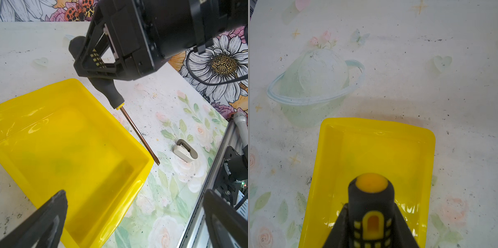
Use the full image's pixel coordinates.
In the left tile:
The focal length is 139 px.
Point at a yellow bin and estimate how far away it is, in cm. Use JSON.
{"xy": [62, 150], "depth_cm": 28.5}
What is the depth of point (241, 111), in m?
0.629
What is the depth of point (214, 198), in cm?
8.5
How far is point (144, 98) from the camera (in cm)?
47.8
